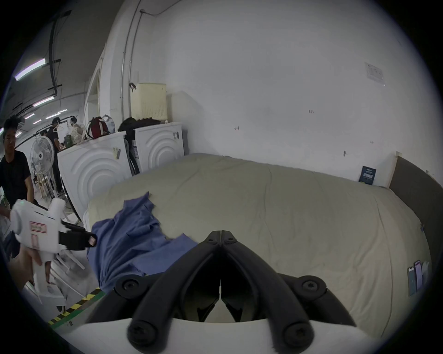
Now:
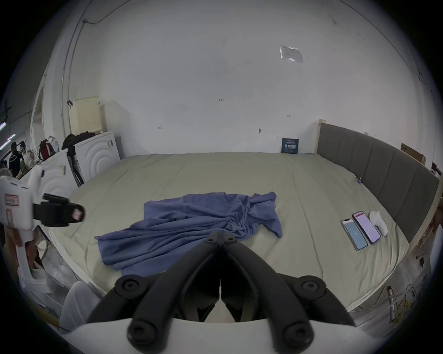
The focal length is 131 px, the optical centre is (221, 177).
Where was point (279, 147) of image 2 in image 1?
[358, 175]
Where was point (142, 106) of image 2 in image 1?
[218, 102]
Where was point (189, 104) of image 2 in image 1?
[274, 109]
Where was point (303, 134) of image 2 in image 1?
[381, 164]
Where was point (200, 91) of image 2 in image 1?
[288, 97]
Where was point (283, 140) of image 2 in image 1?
[363, 167]
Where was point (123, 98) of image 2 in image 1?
[195, 91]
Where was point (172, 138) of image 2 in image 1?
[249, 143]
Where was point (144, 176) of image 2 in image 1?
[224, 183]
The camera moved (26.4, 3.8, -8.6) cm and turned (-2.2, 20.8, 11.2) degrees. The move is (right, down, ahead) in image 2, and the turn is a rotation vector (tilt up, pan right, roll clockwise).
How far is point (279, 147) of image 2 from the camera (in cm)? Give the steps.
Match in image 1: (358, 175)
Lens distortion: too large to triangulate
Estimated depth: about 116.1 cm
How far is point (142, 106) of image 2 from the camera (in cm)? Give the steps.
Match in image 1: (218, 102)
Lens distortion: too large to triangulate
Estimated depth: about 109.5 cm
